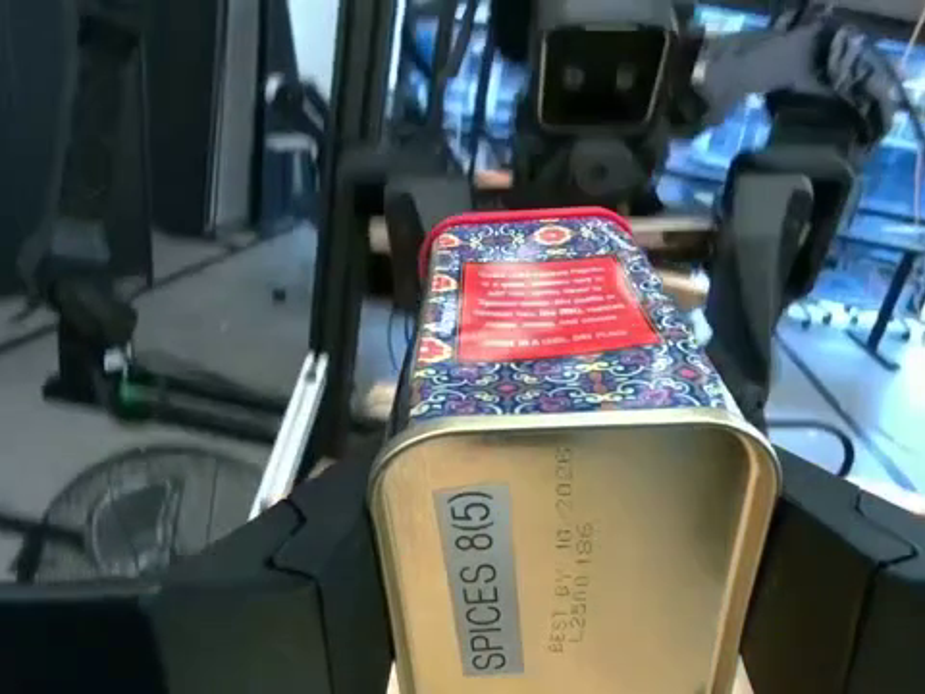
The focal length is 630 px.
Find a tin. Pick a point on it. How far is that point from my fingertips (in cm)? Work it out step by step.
Where the fingertips would meet: at (565, 449), depth ≈ 10.9 cm
Tin: at (575, 473), depth ≈ 7.4 cm
Ahead = object depth - fingertip depth = 7.4 - 10.9 = -3.5 cm
Right of the fingertips ≈ -0.2 cm
Down from the fingertips ≈ -0.3 cm
Straight-line distance = √(ahead² + right² + down²) = √((-3.5)² + (-0.2)² + (-0.3)²) = 3.5 cm
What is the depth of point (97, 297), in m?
0.567
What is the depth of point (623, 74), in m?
0.220
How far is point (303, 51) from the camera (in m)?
3.505
